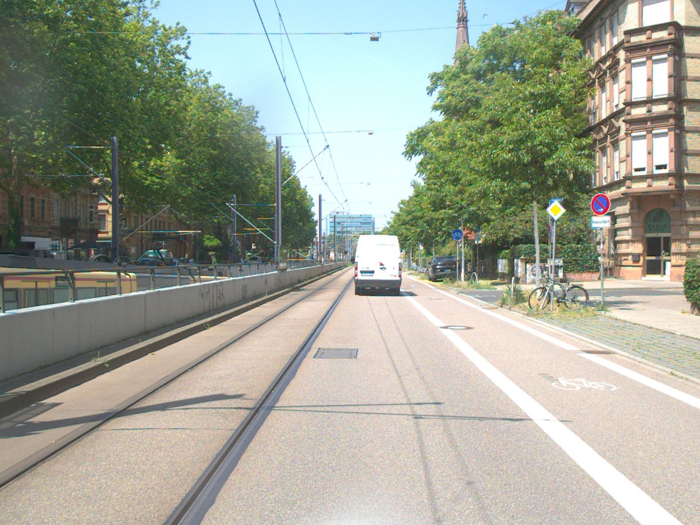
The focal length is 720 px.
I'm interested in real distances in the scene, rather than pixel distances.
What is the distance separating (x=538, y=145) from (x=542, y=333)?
29.3 ft

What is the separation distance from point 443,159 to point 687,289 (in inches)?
880

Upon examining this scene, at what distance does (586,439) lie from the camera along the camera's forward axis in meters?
6.14

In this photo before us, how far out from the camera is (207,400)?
7.91 metres

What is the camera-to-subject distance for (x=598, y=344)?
526 inches

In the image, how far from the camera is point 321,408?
24.9ft

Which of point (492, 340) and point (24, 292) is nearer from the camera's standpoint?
point (492, 340)

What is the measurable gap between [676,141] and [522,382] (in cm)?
3274

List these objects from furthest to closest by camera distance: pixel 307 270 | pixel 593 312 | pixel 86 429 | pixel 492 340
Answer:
pixel 307 270
pixel 593 312
pixel 492 340
pixel 86 429

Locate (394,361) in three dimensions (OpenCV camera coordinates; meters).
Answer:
(0.68, 1.44, 10.96)

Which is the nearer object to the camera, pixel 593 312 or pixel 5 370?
pixel 5 370

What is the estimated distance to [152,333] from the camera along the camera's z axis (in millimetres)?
13687

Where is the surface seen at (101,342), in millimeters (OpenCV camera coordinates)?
(-3817, 1169, 11316)

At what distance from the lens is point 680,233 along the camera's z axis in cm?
3742

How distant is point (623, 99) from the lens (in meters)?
39.9

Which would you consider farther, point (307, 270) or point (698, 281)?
point (307, 270)

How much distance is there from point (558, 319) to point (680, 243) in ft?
75.7

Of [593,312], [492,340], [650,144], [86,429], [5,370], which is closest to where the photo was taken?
[86,429]

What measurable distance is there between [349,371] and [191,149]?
70.5 m

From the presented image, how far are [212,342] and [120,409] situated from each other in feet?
19.2

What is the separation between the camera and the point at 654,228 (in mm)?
38626

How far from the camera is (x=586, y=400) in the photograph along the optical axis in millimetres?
7850

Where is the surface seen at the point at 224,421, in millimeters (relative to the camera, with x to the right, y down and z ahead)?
(-1173, 1427, 6859)
